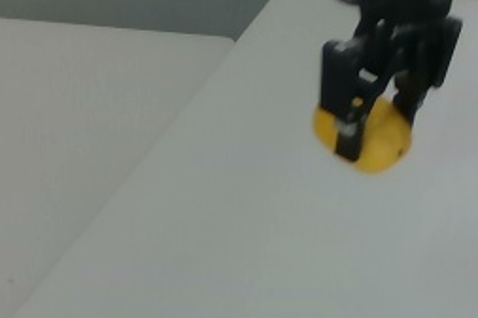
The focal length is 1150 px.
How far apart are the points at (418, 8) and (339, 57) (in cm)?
6.8
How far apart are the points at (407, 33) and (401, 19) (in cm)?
3.8
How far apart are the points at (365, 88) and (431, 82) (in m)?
0.085
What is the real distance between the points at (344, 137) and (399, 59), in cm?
7.5
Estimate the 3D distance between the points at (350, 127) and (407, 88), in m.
0.076
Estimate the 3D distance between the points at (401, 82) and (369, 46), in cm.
9.3
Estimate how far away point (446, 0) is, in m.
0.861
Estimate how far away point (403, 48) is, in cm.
88.4
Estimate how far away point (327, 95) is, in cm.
89.6
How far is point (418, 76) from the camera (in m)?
0.926
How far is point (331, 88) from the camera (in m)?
0.884
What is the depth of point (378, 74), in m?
0.891
